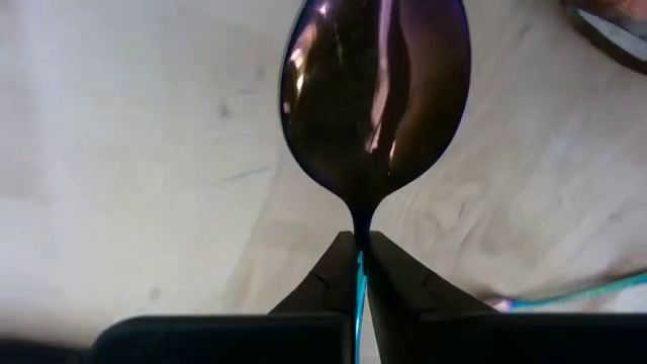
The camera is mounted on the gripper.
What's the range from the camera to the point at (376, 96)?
roughly 9.6 cm
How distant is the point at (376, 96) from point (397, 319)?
roughly 6.1 cm
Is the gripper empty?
No
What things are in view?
Shiny dark spoon, black gripper, pale surface, teal handle, partial dark-rimmed object
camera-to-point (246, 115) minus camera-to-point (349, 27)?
roughly 3.3 cm
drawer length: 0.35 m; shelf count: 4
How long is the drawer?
0.35 m
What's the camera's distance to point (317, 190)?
roughly 14.7 cm
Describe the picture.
A black gripper holds a shiny, dark purple spoon with a teal handle above a pale, marked surface, with other objects partly visible at the right edge.
